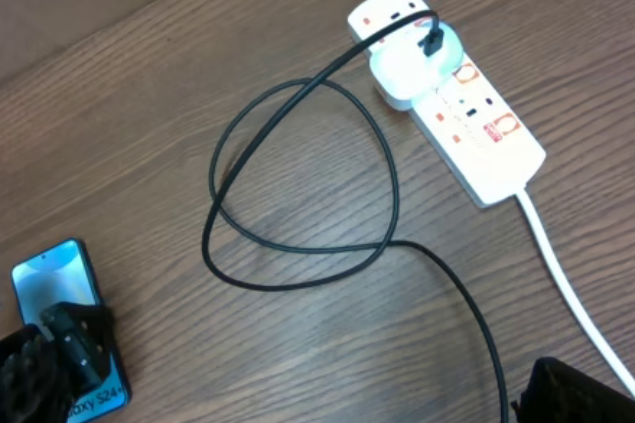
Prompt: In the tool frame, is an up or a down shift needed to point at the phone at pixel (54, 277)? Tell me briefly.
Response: The gripper should go down.

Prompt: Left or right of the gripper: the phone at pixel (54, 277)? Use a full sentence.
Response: From the hand's current position, the phone at pixel (54, 277) is to the left.

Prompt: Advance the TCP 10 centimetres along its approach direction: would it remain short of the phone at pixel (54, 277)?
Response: Yep

